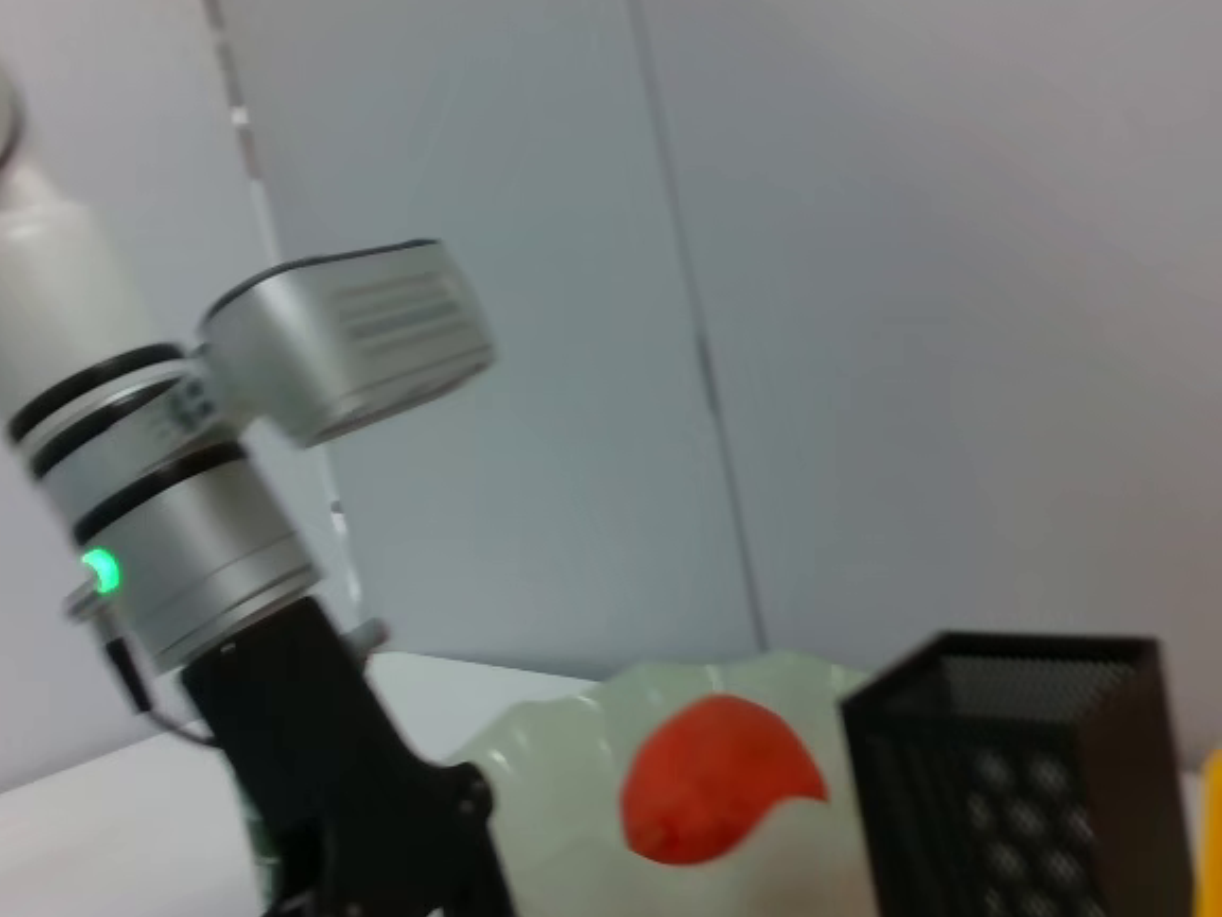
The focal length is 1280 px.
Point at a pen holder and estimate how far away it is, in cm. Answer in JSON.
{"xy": [1017, 777], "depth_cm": 35.3}
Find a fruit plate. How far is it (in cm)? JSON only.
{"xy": [790, 890], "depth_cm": 45.7}
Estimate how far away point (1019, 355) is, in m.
0.594
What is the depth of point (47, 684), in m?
0.887
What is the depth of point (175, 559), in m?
0.390
